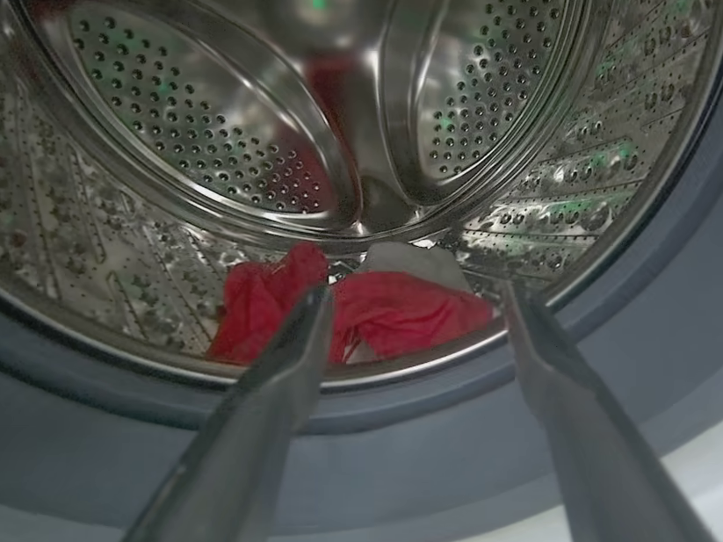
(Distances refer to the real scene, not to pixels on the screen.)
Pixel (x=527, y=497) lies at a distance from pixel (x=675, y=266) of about 12.2 cm.
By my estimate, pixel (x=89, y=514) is 16.8 cm from the camera.
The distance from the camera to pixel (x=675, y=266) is 17.8 cm.
